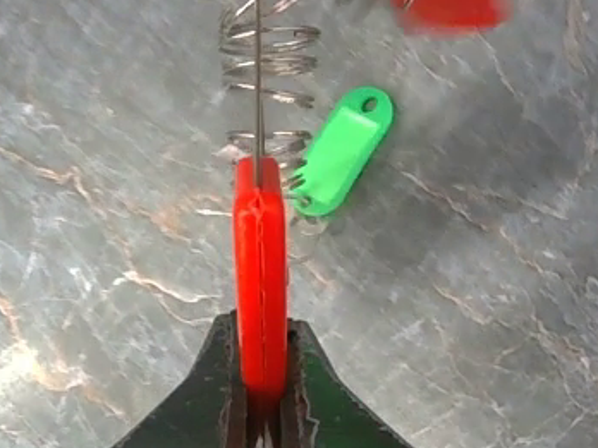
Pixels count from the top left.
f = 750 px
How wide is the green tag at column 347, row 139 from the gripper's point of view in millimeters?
~19mm

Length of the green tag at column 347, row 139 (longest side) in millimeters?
~50mm

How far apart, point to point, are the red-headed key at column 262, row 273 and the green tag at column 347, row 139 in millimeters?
~158mm

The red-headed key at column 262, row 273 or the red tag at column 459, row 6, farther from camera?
The red tag

